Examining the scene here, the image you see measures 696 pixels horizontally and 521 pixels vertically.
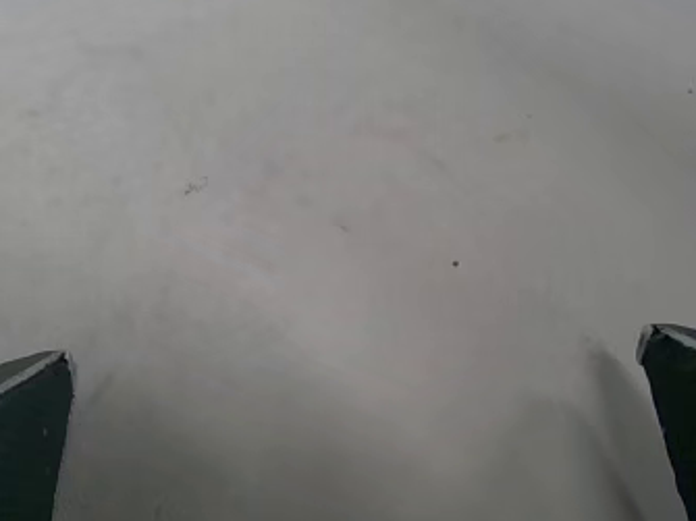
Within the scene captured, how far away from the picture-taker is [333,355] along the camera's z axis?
111 mm

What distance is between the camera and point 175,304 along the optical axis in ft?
0.369

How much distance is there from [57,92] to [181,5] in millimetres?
30

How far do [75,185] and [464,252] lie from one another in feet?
0.194

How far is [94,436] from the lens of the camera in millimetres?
99

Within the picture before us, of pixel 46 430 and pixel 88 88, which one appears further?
pixel 88 88

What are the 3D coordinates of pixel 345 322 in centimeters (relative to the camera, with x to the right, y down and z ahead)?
(0.0, 0.9, 11.4)

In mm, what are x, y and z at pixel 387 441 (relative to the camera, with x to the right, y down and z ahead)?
(5, 23, 104)

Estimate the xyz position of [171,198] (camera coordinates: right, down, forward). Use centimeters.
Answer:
(-2.7, -0.9, 12.3)

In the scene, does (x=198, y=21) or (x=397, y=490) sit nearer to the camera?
(x=397, y=490)

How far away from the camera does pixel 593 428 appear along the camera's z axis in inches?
4.26

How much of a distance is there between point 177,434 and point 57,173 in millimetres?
48

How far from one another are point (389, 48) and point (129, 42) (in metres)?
0.045

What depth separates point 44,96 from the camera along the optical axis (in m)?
0.132

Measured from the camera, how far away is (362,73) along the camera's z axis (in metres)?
0.144

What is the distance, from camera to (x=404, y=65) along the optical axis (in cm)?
14.7

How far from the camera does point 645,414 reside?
0.111 metres

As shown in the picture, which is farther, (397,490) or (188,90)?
(188,90)

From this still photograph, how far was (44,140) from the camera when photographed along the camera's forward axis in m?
0.127

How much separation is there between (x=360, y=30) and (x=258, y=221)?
0.048m

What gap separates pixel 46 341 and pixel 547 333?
2.71 inches
